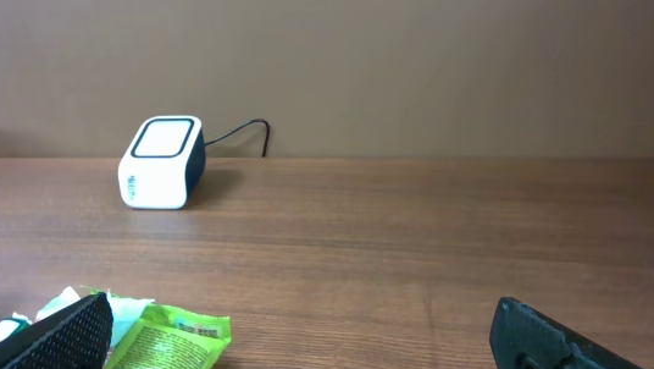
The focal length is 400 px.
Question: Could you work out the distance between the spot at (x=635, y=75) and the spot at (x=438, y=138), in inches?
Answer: It's about 10.5in.

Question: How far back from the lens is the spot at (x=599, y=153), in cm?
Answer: The depth is 61.1cm.

